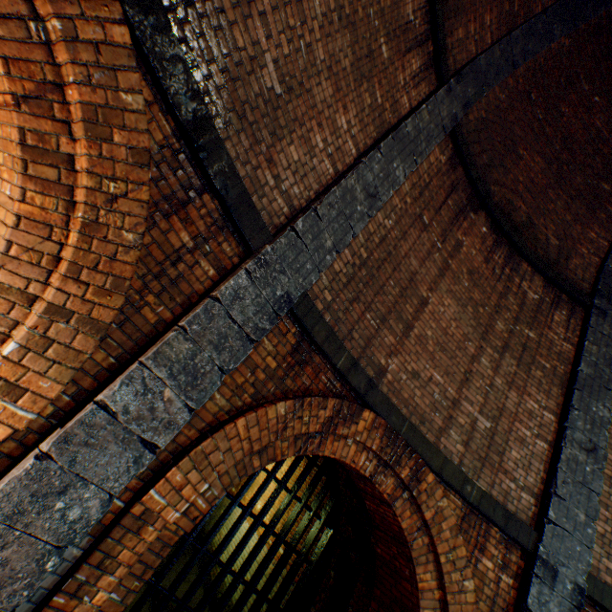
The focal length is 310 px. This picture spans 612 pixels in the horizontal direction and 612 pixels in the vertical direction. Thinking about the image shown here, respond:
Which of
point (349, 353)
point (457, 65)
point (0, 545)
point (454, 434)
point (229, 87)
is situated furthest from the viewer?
point (457, 65)

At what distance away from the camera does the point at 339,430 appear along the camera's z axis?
12.1 feet

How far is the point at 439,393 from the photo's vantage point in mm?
4727

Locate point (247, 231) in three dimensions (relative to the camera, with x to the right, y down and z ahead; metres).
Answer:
(-0.57, -0.71, 2.94)

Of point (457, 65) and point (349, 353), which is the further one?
point (457, 65)

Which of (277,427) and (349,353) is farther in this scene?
(349,353)

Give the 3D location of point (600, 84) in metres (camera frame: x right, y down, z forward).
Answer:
(7.07, -5.32, 7.36)

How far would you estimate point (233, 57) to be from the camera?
2625 mm

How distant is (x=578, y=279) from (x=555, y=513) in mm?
5027

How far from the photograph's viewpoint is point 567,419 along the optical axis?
5066 millimetres

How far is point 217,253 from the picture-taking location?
2.87 m

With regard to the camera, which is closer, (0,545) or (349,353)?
(0,545)

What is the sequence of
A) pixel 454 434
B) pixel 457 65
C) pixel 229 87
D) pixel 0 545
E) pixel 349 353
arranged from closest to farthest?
pixel 0 545 → pixel 229 87 → pixel 349 353 → pixel 454 434 → pixel 457 65

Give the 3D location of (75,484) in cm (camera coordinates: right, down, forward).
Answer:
(-159, 123, 210)

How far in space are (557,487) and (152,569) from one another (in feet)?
17.7

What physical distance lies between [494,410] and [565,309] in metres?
3.20

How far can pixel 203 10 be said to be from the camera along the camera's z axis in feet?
7.70

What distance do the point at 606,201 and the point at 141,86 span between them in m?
10.1

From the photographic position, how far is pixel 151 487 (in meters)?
2.50

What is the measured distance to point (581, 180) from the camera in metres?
7.52

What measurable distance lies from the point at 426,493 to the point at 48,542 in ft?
13.0

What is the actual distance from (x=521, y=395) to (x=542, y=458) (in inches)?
38.5

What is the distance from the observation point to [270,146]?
10.2 feet
